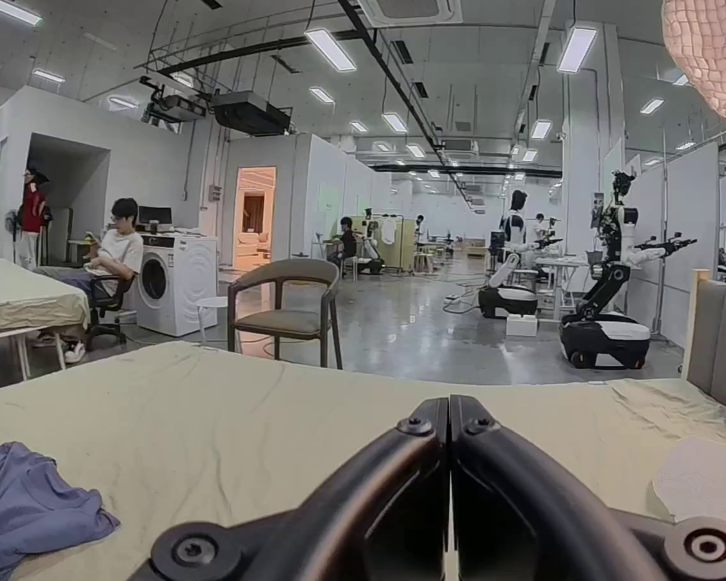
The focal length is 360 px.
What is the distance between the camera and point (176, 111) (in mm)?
6803

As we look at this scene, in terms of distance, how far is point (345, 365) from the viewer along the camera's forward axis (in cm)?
289.0

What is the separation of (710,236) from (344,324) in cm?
369.9

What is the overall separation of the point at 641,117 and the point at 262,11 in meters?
8.987

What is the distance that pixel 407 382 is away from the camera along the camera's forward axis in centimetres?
114.5

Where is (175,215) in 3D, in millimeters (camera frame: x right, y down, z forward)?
(-4475, -1580, 7904)

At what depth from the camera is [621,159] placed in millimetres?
3013

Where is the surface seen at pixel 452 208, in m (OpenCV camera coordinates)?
(1.973, -1.819, 7.792)

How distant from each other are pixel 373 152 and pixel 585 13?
5.564m

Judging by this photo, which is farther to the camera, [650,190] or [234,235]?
[234,235]

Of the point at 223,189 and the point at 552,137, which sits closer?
the point at 552,137

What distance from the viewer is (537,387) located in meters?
1.033

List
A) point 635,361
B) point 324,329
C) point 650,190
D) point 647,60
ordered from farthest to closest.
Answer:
point 647,60 > point 650,190 > point 635,361 > point 324,329

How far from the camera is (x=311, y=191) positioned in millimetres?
7694

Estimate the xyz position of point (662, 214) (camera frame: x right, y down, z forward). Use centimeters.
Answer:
(282.8, -66.9, 259.1)

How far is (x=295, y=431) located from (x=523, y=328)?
9.948 ft

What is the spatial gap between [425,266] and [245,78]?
6196mm

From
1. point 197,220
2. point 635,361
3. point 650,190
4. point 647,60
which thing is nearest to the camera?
point 635,361

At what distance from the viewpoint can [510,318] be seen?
3425mm

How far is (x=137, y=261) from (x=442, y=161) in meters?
6.677

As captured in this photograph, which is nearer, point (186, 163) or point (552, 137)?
point (552, 137)

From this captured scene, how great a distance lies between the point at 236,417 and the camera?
875mm

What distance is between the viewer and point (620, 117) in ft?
15.240
